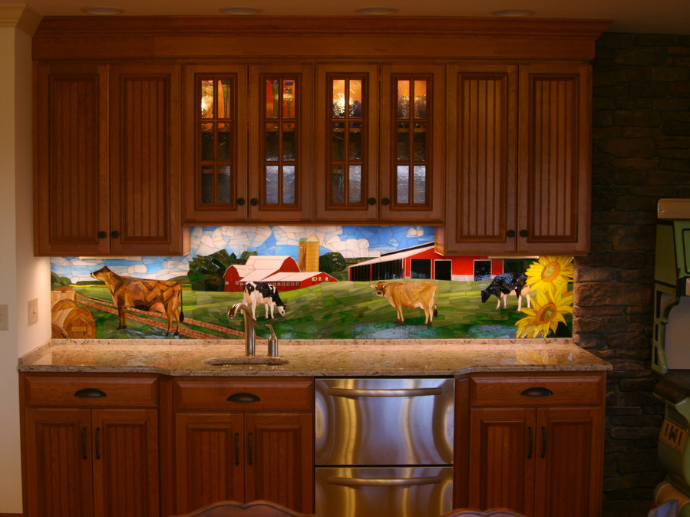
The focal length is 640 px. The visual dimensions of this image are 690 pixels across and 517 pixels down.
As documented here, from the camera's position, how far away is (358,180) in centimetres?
328

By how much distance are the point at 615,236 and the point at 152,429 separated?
2.57 metres

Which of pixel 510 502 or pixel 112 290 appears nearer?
pixel 510 502

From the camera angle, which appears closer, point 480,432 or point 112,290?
point 480,432

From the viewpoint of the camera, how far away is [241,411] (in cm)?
300

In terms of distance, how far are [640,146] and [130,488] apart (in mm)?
3124

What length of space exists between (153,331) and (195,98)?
1317 millimetres

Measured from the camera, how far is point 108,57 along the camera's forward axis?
3255mm

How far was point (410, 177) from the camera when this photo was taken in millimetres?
3278

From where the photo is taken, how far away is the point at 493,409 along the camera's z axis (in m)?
3.02

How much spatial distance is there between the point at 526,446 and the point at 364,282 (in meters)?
1.20

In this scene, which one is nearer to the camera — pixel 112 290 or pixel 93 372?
pixel 93 372

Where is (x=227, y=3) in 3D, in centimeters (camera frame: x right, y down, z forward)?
(-55, -119, 300)

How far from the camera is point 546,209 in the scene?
10.8ft

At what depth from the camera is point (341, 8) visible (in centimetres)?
307

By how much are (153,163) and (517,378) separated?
6.87 feet

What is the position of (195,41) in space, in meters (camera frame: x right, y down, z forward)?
(-0.75, -1.09, 3.24)

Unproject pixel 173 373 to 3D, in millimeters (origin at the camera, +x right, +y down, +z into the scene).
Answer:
(-797, 536, 2990)

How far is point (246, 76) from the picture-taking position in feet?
10.7

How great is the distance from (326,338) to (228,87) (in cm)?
145

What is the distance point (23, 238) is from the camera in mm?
3212
